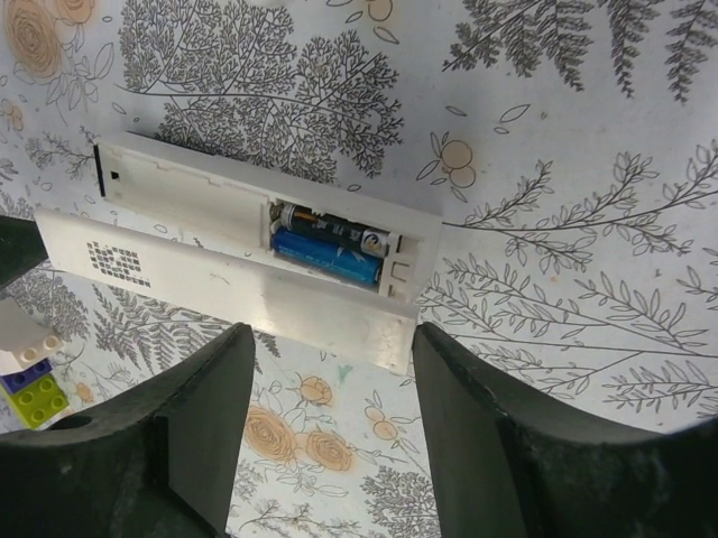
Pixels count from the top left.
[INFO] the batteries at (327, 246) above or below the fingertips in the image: above
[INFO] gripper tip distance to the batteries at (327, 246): 3.9 centimeters
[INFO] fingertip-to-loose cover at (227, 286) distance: 4.1 centimeters
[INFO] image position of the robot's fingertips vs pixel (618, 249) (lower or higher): lower
